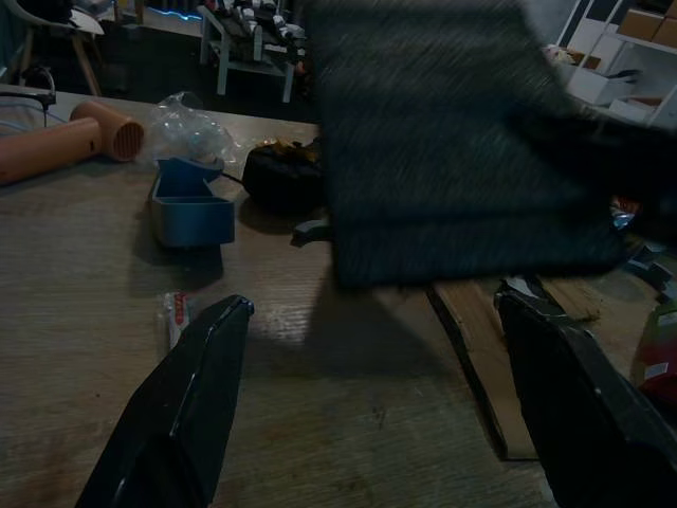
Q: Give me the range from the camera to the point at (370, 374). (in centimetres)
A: Around 24.9 cm
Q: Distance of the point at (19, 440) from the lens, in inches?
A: Around 7.0 in
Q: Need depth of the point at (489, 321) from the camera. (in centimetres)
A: Around 31.5 cm
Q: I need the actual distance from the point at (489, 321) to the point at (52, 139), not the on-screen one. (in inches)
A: Around 14.4 in
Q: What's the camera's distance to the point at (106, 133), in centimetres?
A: Around 37.1 cm
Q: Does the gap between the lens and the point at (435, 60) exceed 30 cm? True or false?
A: False
